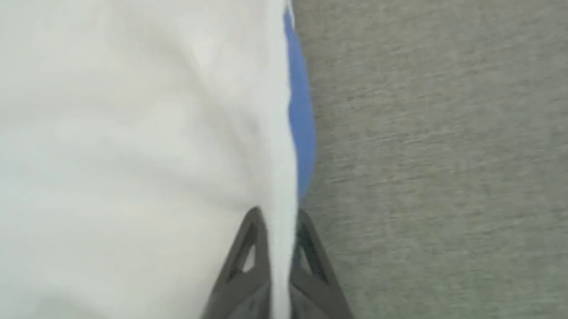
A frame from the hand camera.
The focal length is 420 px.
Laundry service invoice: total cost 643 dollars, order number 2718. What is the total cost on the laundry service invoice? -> The total cost is 643 dollars.
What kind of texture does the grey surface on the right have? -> Woven, fabric-like
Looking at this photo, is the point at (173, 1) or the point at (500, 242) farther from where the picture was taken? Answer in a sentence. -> Between the point at (173, 1) and the point at (500, 242), the object deeper in the scene is the point at (173, 1).
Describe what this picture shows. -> A dark two-fingered gripper is at the edge of a white cloth, with something blue peeking out from behind it over a grey woven-looking surface.
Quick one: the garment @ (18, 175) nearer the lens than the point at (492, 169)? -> No
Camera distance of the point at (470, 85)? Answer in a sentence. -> The picture puts the point at (470, 85) at a depth of 121 millimeters.
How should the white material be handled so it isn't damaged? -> Grip gently and avoid tugging
